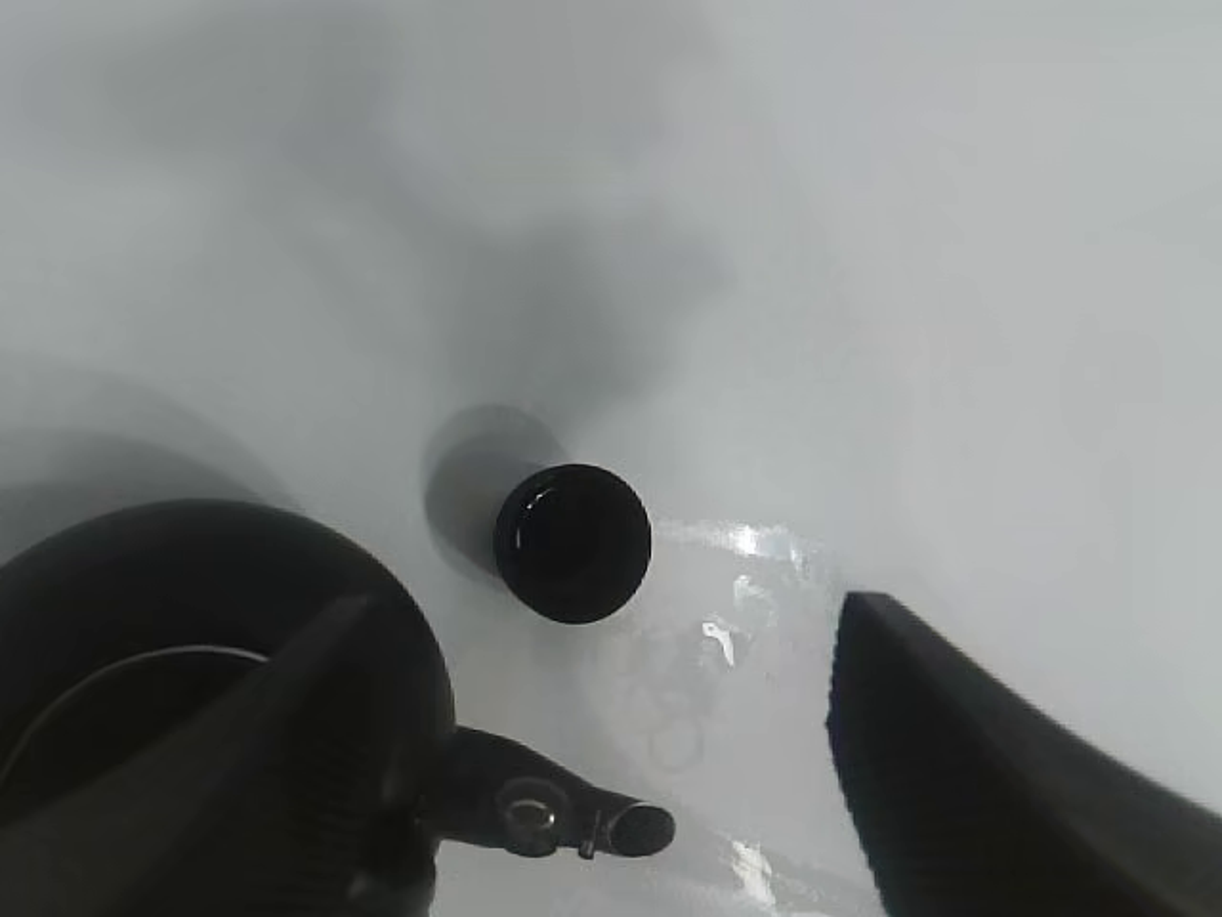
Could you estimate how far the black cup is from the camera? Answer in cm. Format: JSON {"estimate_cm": 30.5}
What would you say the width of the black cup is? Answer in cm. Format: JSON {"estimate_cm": 5.1}
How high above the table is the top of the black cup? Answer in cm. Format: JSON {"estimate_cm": 2.7}
